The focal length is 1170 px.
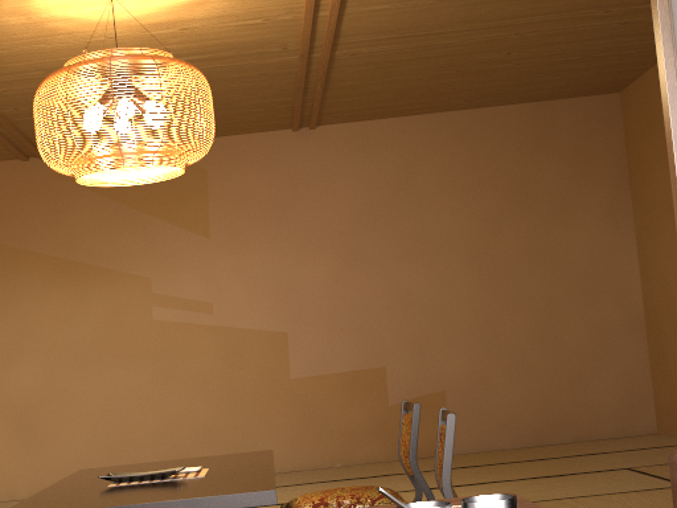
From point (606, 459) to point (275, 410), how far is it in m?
2.44

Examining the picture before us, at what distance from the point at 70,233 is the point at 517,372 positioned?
343 cm

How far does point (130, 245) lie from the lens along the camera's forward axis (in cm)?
857

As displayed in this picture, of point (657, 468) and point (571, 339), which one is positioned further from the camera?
point (571, 339)

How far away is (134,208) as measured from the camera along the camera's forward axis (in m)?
8.60

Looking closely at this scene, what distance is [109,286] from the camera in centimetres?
853

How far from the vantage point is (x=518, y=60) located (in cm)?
749

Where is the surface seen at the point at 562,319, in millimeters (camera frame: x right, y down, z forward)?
(1626, 484, 8703)

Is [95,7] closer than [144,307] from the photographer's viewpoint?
Yes

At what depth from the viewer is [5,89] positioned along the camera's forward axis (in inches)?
260

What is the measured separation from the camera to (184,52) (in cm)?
634

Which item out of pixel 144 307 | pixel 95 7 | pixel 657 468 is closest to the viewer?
pixel 95 7

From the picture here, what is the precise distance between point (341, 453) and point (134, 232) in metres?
2.22

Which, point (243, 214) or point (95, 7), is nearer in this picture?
point (95, 7)

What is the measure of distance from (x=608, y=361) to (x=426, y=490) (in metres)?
3.79

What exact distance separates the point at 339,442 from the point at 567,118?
2.90 m

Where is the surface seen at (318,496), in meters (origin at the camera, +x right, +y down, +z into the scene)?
(-0.09, 1.11, 5.31)

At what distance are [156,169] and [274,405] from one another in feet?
11.0

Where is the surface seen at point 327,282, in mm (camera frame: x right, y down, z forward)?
(-84, 210, 8630)

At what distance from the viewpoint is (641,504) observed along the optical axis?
5.23 metres

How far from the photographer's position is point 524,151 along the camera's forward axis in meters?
8.81

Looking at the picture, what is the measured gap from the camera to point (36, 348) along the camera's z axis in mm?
8452

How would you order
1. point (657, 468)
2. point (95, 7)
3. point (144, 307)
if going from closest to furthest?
point (95, 7) → point (657, 468) → point (144, 307)
